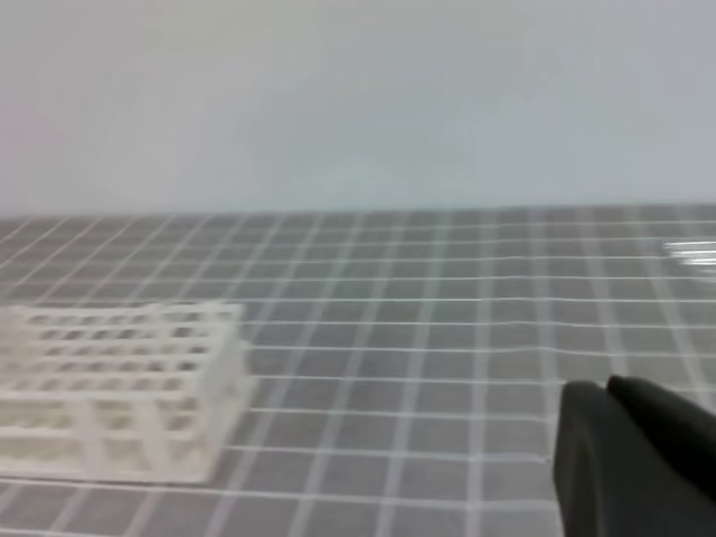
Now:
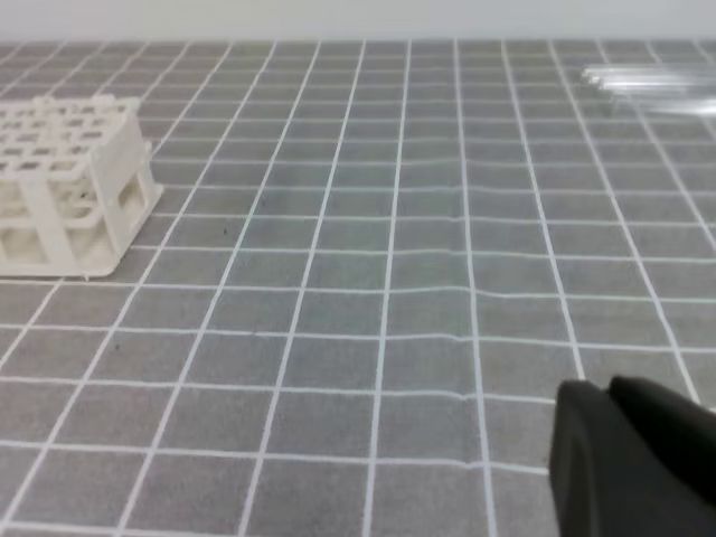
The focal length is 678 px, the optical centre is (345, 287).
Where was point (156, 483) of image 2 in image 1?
out of view
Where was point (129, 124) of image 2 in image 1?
[232, 332]
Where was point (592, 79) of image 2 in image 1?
[673, 253]
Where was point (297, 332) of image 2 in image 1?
out of view
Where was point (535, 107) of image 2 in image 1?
[615, 285]
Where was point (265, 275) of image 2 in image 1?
[353, 483]
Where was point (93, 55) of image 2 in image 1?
[195, 229]
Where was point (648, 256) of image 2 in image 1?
out of view
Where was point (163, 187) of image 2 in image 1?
[257, 378]
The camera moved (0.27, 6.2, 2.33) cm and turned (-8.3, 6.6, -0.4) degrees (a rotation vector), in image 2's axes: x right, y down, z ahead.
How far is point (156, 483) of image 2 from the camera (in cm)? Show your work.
Same point in image 1: out of view, so can't triangulate
Depth ≈ 27.3 cm
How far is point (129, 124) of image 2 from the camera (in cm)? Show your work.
Same point in image 1: (232, 332)
Lens distortion: small
Corrected for the turn = (232, 332) rotated by (8.3, -6.6, 0.4) degrees = (150, 232)
Parallax in y = 232 - 124 = 108 px
Pixels from centre = 232 - 287 = -55 px
Depth = (focal length × move down - pixels from centre × move ahead) / parallax = (678 × 6.2 - (-55) × 2.33) / 108 = (4203.6 - (-128.15)) / 108 = 4331.75 / 108 = 40.1 cm
